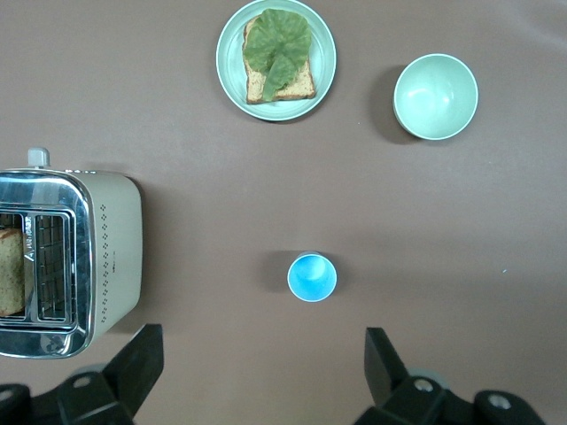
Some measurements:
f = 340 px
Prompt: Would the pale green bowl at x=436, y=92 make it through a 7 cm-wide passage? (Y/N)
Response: N

